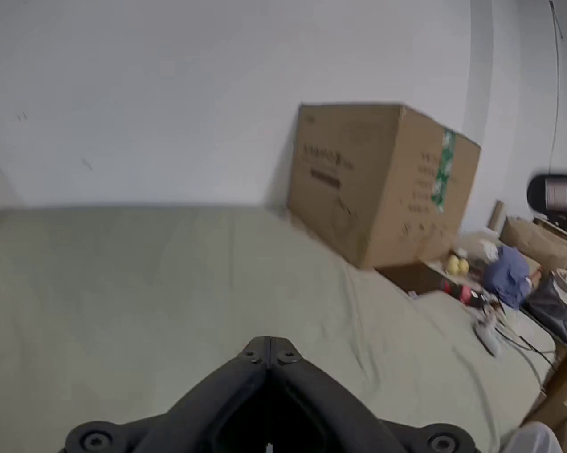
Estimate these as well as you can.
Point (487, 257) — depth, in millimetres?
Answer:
799
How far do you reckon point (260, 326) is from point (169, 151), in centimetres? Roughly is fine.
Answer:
82
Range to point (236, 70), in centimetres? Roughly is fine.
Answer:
92
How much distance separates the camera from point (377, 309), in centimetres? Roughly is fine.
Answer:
57
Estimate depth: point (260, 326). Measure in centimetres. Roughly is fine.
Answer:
47
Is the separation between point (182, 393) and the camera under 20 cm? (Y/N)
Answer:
N
